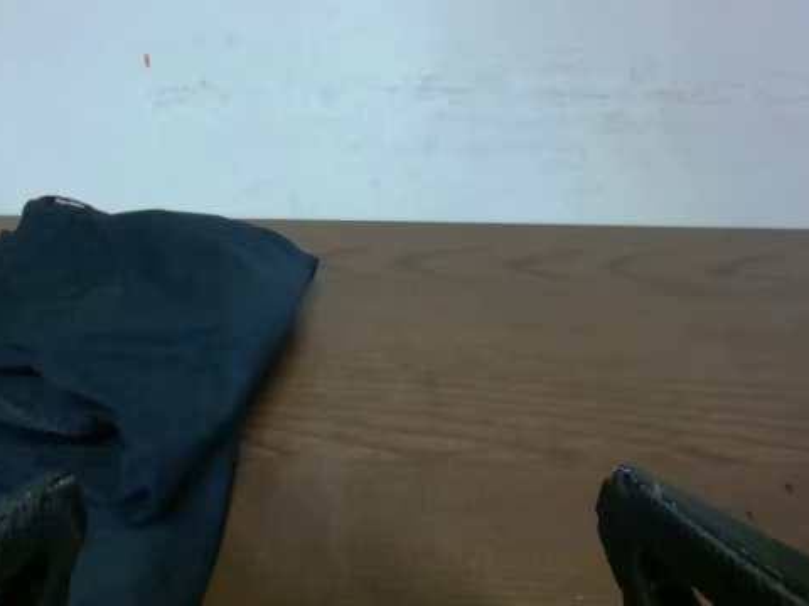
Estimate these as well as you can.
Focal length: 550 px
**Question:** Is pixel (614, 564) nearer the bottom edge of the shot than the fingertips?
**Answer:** Yes.

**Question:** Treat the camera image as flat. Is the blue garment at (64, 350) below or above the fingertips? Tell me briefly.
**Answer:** The blue garment at (64, 350) appears above the fingertips in the camera image.

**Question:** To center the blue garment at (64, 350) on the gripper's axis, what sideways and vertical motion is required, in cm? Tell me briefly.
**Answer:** Move the gripper 14.3 cm left and 7.2 cm down.

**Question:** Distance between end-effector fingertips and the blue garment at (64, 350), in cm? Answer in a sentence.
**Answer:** From the fingertips, the distance to the blue garment at (64, 350) comes to 23.3 cm.

